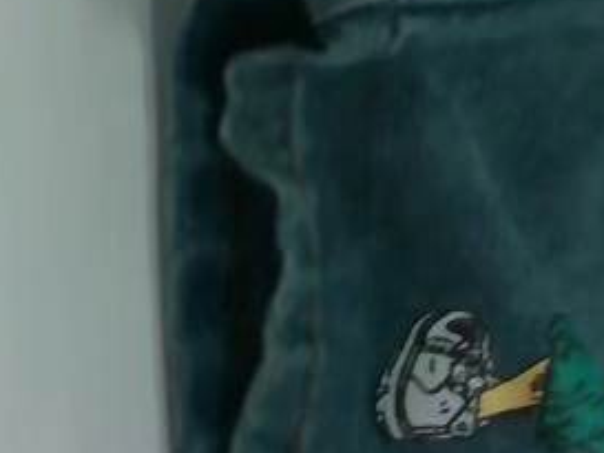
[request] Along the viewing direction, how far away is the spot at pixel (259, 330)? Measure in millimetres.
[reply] ~222 mm
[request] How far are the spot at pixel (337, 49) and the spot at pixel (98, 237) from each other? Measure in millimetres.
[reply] ~47 mm
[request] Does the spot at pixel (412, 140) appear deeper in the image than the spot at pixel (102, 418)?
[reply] Yes
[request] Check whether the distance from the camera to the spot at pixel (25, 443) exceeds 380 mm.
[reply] No
